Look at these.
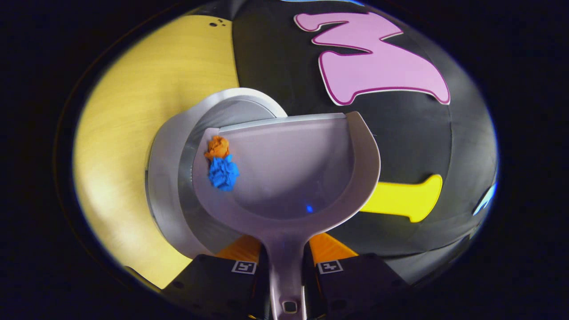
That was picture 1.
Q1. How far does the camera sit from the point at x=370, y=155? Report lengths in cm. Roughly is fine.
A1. approx. 13cm

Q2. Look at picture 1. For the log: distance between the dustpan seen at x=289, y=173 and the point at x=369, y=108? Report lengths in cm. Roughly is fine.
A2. approx. 27cm

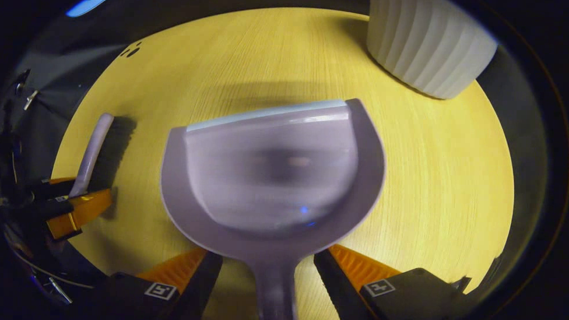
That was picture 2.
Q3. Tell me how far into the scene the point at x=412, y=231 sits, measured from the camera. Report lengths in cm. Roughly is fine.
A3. approx. 15cm

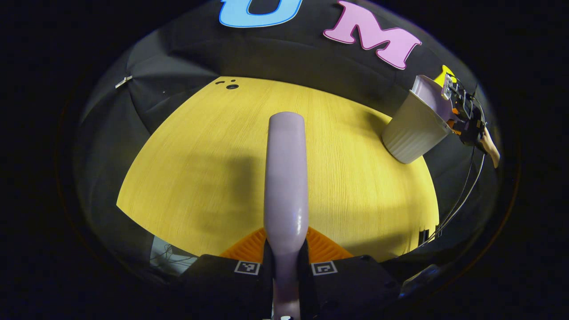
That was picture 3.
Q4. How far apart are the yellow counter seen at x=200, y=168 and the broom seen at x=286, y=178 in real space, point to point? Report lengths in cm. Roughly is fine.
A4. approx. 26cm

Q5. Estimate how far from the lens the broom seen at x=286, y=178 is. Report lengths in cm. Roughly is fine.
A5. approx. 12cm

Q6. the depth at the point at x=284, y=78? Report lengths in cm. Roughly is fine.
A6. approx. 55cm

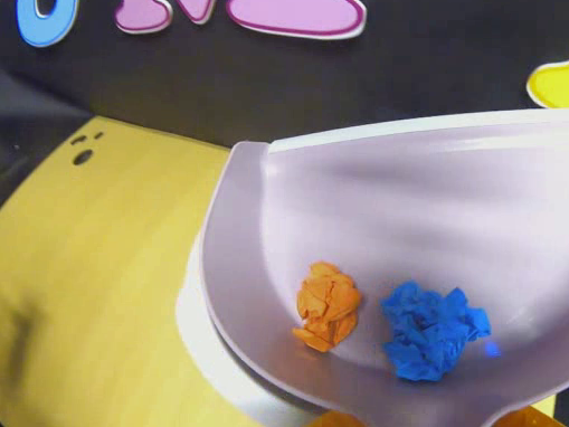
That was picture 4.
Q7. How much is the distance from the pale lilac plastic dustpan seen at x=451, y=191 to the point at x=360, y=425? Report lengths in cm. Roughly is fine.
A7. approx. 11cm

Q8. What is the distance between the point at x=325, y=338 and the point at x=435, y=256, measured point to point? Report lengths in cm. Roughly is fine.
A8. approx. 6cm

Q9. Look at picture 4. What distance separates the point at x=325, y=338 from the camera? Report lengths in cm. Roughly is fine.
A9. approx. 14cm

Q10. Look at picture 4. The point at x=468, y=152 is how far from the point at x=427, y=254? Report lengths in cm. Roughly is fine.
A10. approx. 5cm

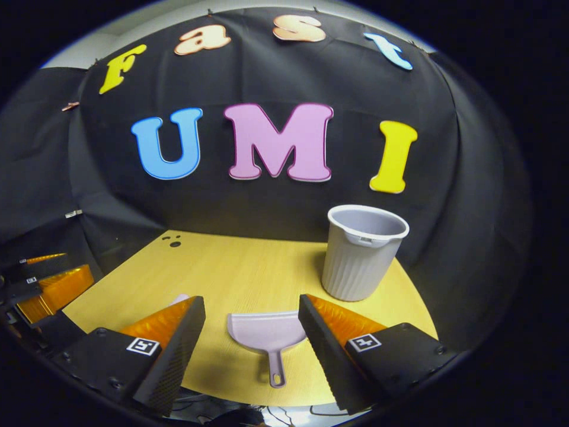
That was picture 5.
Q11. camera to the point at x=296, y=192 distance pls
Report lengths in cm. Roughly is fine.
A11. approx. 55cm

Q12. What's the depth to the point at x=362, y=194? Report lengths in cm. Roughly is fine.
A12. approx. 54cm

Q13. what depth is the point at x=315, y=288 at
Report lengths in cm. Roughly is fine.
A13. approx. 44cm

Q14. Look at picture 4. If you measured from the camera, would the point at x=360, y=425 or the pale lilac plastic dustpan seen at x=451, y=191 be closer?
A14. the point at x=360, y=425

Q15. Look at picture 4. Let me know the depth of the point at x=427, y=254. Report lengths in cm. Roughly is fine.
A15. approx. 14cm

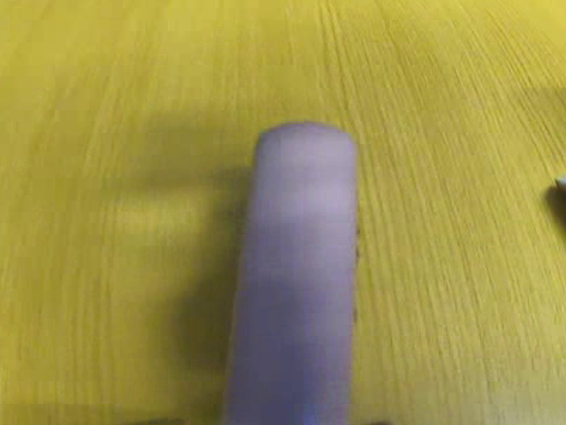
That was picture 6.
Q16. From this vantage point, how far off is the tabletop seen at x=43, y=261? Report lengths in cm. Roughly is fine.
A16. approx. 20cm

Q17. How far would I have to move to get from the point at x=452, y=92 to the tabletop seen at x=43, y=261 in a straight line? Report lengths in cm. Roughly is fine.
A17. approx. 25cm

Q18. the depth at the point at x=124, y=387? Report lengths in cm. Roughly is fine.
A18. approx. 17cm

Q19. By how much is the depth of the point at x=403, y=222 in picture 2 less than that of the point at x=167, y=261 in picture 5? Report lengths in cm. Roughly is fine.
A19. 33cm

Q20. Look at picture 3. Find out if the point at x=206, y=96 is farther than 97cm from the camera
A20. no

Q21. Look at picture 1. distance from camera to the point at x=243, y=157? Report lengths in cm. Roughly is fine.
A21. approx. 16cm

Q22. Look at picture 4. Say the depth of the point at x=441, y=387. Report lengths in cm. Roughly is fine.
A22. approx. 11cm

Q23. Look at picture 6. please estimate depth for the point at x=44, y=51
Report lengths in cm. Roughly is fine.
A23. approx. 30cm

